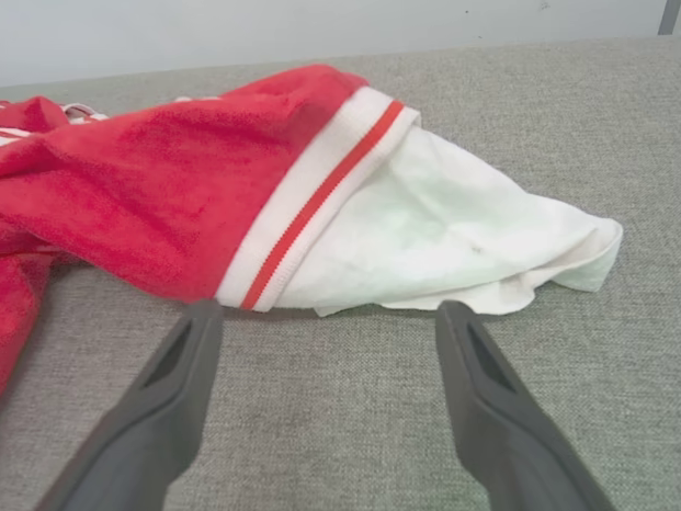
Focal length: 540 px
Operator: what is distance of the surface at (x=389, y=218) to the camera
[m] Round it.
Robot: about 0.15 m
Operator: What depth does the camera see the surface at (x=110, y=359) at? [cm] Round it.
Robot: about 17 cm
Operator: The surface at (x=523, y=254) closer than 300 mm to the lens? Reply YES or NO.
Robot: YES
